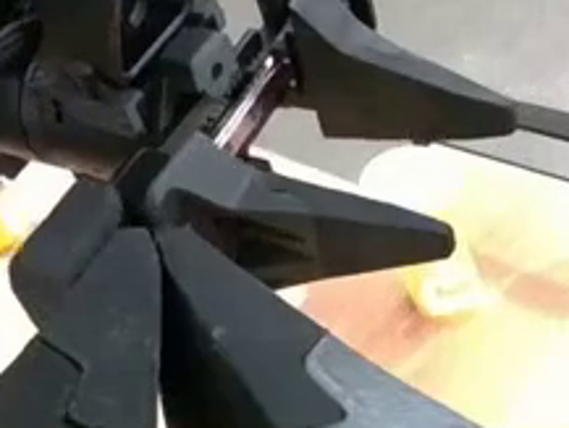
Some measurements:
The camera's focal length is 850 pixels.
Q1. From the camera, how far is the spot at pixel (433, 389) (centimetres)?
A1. 29.6 centimetres

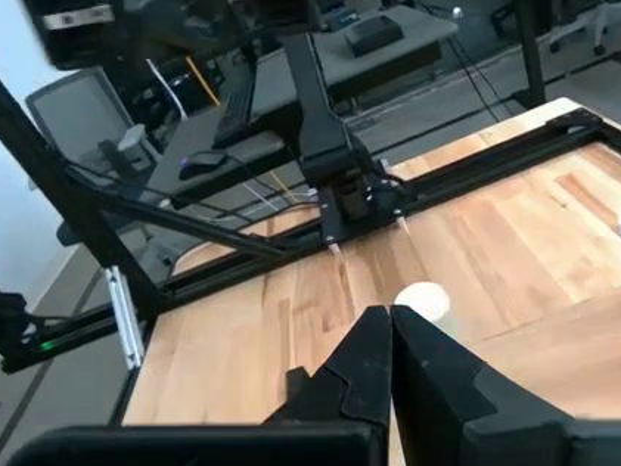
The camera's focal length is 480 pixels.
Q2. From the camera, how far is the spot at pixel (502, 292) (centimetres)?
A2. 50.6 centimetres

